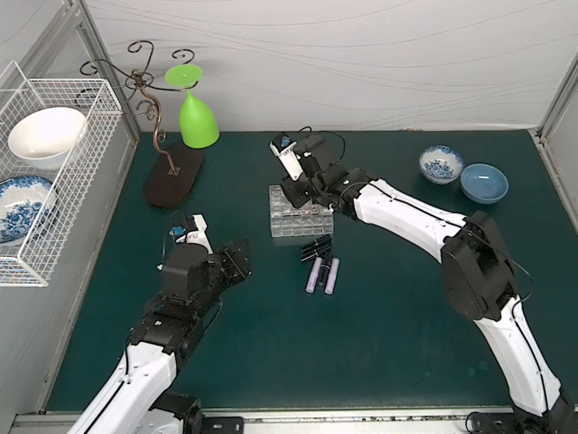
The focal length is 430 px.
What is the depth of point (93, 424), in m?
0.463
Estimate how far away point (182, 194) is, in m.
1.081
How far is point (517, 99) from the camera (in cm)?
119.7
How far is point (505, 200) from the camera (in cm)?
105.4
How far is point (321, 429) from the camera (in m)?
0.772
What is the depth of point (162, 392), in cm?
55.7
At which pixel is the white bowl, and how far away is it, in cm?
(56, 131), 73.6 cm
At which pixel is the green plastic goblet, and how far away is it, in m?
(198, 128), 0.936 m
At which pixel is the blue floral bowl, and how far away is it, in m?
(441, 165), 1.144 m
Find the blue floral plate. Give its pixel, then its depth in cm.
(7, 209), 65.7 cm
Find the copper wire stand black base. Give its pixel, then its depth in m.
(169, 181), 1.111 m
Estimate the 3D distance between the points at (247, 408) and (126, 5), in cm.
87.9
